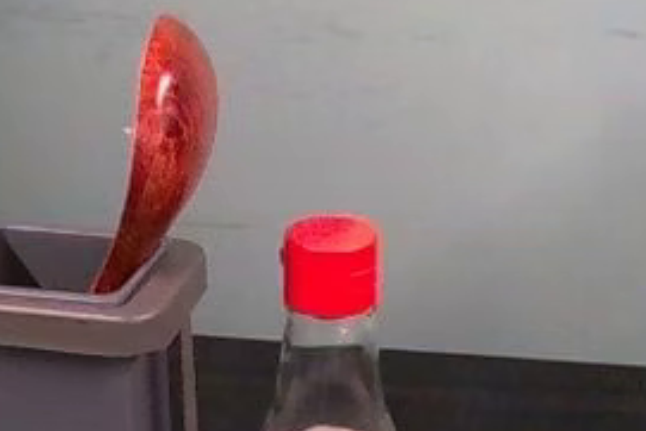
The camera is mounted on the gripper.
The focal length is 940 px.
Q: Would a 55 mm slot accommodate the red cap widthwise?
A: yes
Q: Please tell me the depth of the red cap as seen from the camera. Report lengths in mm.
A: 268 mm
